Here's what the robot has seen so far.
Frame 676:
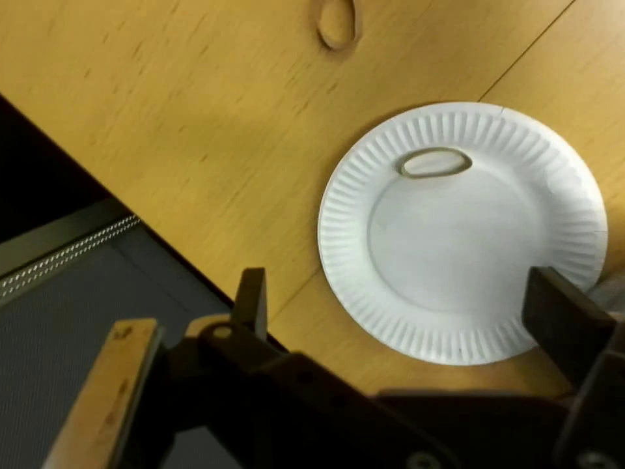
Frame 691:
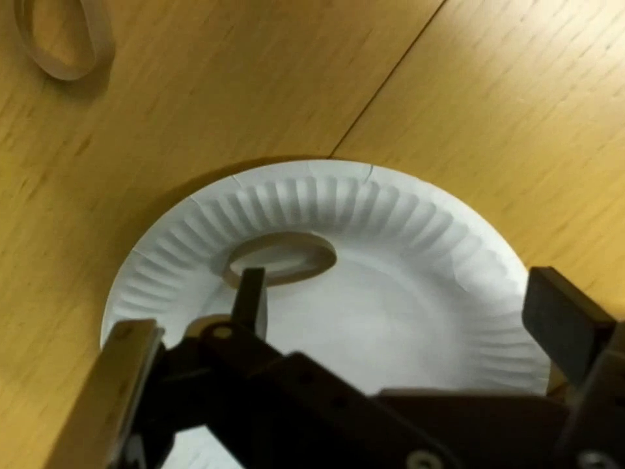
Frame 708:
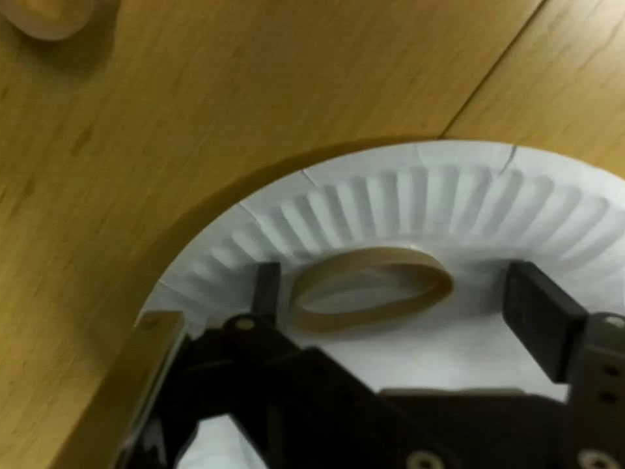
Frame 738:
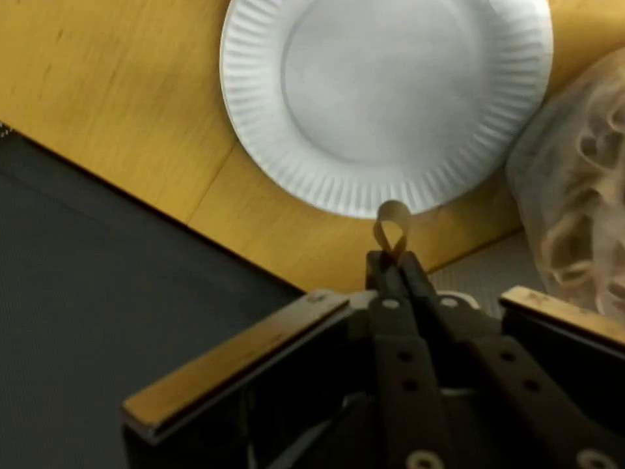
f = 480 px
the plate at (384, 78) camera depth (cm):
34.6
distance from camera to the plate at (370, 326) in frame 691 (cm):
24.8
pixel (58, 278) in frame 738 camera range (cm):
42.3
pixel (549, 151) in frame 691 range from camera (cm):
21.0
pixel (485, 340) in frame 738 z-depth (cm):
10.4
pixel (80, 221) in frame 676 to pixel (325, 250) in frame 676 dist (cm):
29.9
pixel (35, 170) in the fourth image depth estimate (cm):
44.8
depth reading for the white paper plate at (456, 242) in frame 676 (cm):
41.2
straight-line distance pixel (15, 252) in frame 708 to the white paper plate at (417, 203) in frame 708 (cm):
14.7
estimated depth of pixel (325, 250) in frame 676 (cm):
44.2
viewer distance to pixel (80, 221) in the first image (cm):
54.8
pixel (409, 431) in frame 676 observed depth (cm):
7.5
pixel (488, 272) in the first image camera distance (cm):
41.1
